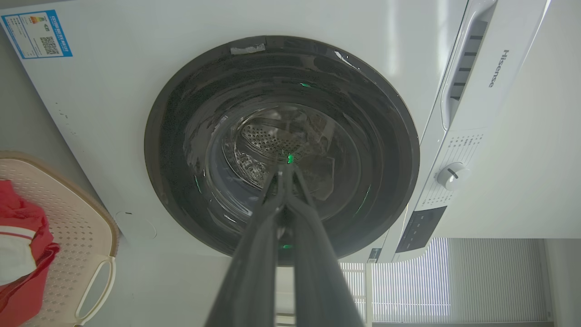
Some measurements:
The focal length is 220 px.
**between point (53, 49) and point (121, 294) which is further from camera
A: point (121, 294)
B: point (53, 49)**
A

**how far away is point (389, 210) from the camera in this shot
A: 0.303 m
B: 0.441 m**
B

**How far is point (385, 163) from me, looking through this camera?
A: 0.396 m
B: 0.186 m**
A

**Give me the direct distance from point (111, 46) to point (385, 163).
A: 0.494 m
B: 0.228 m
C: 0.105 m**
A

**I'd like the distance from the camera to point (136, 41).
A: 0.334 m
B: 0.629 m**
A

**how far away is point (389, 210) from point (121, 294)
A: 0.775 m
B: 0.432 m**
A

**Please determine how far apart point (136, 41) and point (53, 49) are.
A: 0.160 m
B: 0.114 m**
A

**Estimate depth: point (489, 97).
A: 0.702 m
B: 0.365 m**
B

